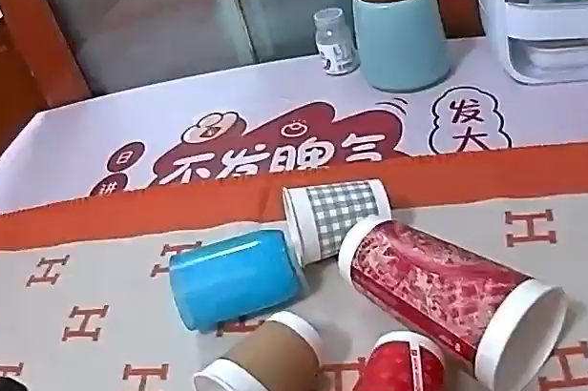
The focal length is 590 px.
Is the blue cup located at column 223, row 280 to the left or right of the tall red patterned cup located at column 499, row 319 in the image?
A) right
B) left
B
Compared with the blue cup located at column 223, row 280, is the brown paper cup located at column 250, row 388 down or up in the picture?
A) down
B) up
A
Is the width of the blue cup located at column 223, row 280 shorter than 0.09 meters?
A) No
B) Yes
B
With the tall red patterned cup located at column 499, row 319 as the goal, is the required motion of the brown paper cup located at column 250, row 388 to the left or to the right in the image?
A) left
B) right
B
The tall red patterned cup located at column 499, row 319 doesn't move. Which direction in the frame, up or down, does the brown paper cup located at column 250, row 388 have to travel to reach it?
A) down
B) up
B
